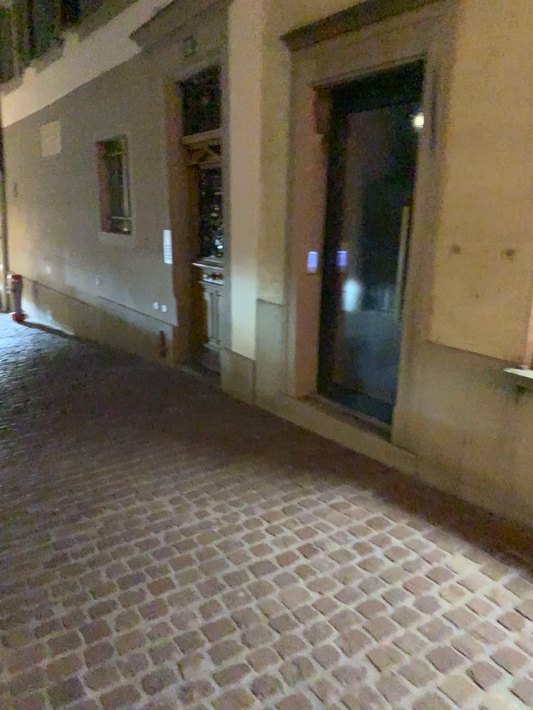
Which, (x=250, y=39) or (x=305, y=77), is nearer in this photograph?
(x=305, y=77)

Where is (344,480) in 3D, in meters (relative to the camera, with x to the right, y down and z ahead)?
(0.41, 0.69, 3.06)

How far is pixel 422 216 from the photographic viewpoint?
2.94 meters

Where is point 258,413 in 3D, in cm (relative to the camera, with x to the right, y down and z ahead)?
(-5, 47, 420)

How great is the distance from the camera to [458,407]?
2807 mm

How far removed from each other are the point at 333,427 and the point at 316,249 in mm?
1131

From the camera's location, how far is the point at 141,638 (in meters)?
1.95

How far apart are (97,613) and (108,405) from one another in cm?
250

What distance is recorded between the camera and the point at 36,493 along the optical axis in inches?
121

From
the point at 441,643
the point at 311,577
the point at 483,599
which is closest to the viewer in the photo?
the point at 441,643

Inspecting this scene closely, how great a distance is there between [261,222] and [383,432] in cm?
171

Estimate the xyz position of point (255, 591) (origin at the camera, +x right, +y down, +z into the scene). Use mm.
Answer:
(-37, 898, 2172)

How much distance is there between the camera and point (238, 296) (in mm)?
4535

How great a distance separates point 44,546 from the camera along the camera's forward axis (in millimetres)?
2539

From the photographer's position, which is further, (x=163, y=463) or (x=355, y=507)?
(x=163, y=463)

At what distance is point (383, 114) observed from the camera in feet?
10.6

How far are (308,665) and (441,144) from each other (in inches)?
88.7

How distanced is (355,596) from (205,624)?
0.54 meters

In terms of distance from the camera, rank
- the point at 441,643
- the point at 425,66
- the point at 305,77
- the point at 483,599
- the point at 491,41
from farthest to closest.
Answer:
the point at 305,77 > the point at 425,66 > the point at 491,41 > the point at 483,599 > the point at 441,643

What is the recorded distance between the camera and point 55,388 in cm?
498

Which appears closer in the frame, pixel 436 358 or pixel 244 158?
pixel 436 358

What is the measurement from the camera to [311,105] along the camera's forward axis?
357cm

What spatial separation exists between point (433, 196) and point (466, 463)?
128 cm
